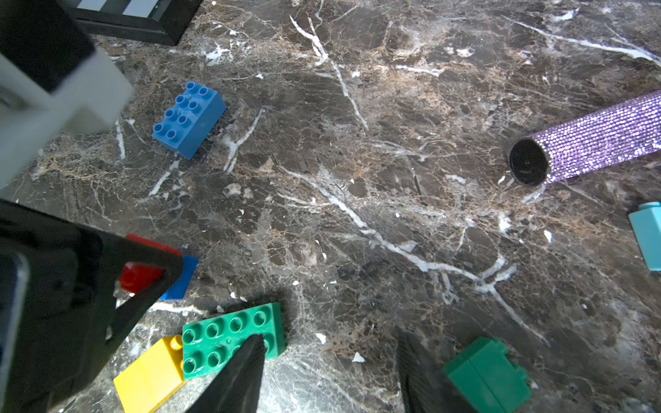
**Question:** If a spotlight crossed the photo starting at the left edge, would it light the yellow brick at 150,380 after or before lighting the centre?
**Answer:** before

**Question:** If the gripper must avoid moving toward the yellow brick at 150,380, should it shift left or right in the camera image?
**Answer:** right

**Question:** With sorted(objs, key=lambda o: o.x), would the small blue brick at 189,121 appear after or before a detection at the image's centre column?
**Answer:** before

